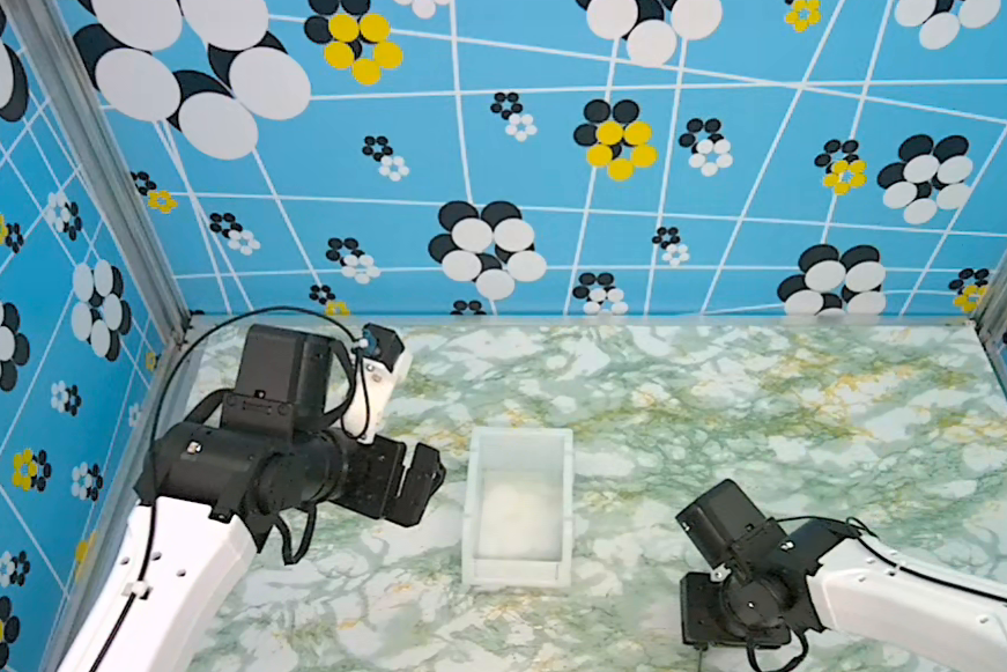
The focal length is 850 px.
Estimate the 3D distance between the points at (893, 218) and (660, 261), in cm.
31.1
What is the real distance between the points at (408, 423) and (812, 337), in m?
0.581
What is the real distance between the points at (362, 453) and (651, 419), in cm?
53.7
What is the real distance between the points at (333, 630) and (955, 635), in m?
0.638
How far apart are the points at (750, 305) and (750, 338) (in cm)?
6.5
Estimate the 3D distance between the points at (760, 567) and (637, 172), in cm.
59.4
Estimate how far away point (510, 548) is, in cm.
99.6
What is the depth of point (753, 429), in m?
1.104
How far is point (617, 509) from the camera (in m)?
1.032
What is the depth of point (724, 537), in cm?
73.3
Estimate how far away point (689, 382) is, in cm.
115.7
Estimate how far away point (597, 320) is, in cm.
125.8
